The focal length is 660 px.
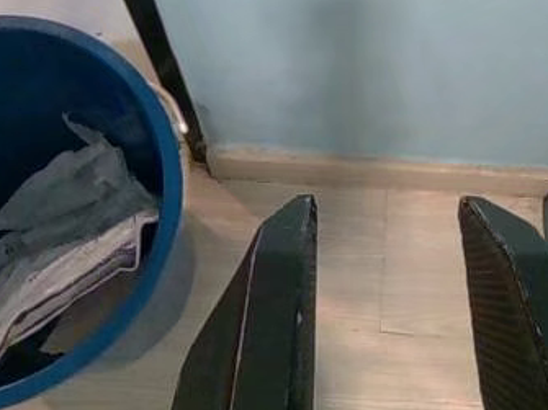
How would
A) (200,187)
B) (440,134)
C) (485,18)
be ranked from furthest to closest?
1. (200,187)
2. (440,134)
3. (485,18)

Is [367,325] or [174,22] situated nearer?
[174,22]

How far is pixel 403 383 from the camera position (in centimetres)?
75.2

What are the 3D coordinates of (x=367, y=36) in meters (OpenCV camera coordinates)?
(0.070, -0.127, 0.492)

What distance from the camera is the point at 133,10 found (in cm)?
50.2

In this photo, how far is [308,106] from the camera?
0.631 meters

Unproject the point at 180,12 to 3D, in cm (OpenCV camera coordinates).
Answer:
(-6.9, -14.4, 49.2)

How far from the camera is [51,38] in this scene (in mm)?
552

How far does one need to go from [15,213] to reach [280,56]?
368mm

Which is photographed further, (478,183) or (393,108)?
(478,183)

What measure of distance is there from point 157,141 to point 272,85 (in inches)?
4.99

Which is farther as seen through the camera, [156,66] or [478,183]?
[478,183]

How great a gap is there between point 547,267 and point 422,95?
51.5 centimetres

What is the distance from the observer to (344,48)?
513 mm

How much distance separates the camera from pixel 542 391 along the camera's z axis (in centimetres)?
7.1

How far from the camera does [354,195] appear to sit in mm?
807

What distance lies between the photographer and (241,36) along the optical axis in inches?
20.30

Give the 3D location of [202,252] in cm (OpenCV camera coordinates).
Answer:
(-8.2, 5.3, 79.3)

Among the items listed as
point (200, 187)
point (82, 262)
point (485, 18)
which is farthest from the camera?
point (200, 187)

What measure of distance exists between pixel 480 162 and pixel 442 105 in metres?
0.164

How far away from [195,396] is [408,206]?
74.7cm

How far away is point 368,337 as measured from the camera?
0.766 m

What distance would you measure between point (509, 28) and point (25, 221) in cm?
53.9
